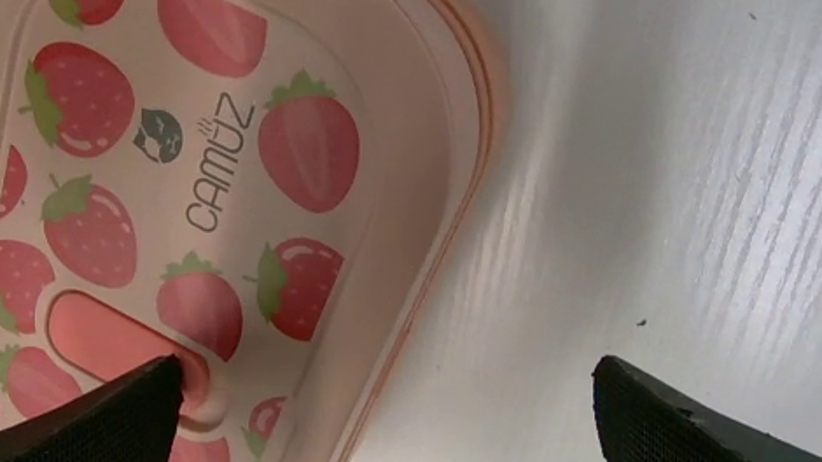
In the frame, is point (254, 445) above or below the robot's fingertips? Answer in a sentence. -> In the frame, point (254, 445) is below the robot's fingertips.
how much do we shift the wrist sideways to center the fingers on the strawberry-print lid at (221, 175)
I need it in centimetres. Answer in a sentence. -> The left/right gap between the gripper fingers and the strawberry-print lid at (221, 175) measures 3.1 centimetres left.
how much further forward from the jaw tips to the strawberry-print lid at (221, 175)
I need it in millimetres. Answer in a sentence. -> Looking down the gripper's axis, the fingertips are behind the strawberry-print lid at (221, 175) by 20 millimetres.
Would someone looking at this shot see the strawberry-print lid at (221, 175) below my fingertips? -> No.
